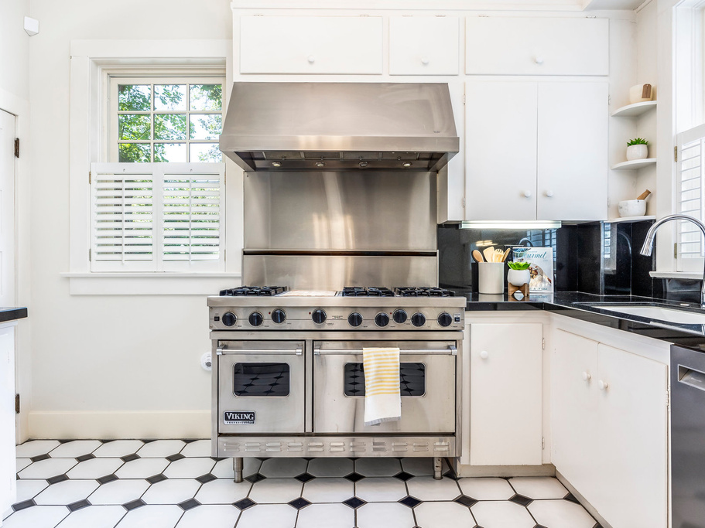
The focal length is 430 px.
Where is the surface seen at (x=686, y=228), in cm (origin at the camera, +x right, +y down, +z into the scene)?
(160, -17, 207)

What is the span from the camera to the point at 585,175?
2.43 metres

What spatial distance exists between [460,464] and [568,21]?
247cm

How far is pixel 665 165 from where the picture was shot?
7.18 feet

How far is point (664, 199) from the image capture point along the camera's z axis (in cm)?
219

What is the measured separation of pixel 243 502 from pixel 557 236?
2.38 metres

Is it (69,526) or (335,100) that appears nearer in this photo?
(69,526)

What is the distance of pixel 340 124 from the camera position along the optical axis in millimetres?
2265

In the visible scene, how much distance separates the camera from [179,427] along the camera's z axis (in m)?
2.73

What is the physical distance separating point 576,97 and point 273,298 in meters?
2.00

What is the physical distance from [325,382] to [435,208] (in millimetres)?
1261

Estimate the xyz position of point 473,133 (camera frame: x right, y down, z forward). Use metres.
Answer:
(0.67, -0.73, 2.40)

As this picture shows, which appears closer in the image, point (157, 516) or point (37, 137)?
point (157, 516)

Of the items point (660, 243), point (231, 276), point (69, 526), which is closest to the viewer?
point (69, 526)

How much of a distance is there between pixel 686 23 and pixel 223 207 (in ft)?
8.80

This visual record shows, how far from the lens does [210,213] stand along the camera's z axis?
2.77 meters

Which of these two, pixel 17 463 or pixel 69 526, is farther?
pixel 17 463

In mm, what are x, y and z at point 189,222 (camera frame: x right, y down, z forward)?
(-1045, -268, 2766)

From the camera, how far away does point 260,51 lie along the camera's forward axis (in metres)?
2.41

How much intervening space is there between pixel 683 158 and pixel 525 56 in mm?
964

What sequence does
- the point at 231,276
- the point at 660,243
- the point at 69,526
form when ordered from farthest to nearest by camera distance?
the point at 231,276 → the point at 660,243 → the point at 69,526

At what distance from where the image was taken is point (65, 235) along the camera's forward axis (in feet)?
9.01

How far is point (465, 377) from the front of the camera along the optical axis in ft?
7.10
